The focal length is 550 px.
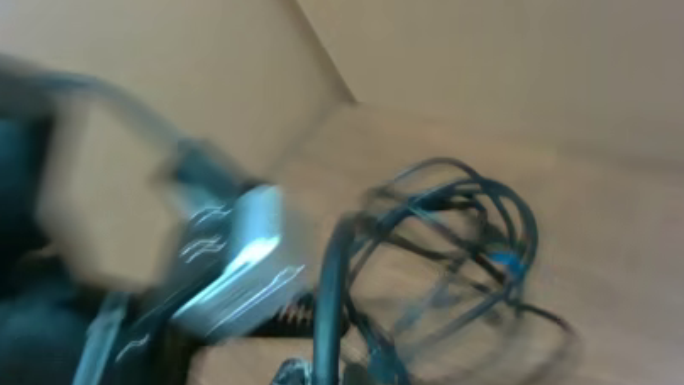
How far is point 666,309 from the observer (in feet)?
1.77

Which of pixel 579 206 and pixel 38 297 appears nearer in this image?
pixel 38 297

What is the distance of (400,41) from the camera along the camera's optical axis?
82.0 cm

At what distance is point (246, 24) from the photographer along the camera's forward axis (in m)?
0.98

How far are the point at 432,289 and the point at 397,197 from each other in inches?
7.51

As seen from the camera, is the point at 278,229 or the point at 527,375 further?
the point at 527,375

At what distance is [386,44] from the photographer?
849mm

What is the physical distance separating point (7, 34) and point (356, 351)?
64.7 centimetres

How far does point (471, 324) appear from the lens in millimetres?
636

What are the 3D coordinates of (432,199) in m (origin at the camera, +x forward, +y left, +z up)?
(0.806, -0.132, -0.010)

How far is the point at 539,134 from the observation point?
761 mm

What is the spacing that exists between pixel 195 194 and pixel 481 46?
57.4 cm

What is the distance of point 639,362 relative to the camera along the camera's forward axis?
521mm

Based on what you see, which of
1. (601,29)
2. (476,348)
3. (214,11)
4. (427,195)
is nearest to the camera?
(601,29)

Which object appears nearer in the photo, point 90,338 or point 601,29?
point 90,338

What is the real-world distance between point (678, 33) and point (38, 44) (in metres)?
0.81

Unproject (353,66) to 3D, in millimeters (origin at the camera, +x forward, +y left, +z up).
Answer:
(984, -19, 225)

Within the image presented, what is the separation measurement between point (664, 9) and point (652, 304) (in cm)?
28.3

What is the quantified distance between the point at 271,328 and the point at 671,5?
1.490ft

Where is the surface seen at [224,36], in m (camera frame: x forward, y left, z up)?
(0.962, 0.208, 0.274)

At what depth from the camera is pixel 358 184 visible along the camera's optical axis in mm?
922

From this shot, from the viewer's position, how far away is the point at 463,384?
59.2 centimetres

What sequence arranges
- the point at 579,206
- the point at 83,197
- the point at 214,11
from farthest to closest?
1. the point at 214,11
2. the point at 83,197
3. the point at 579,206
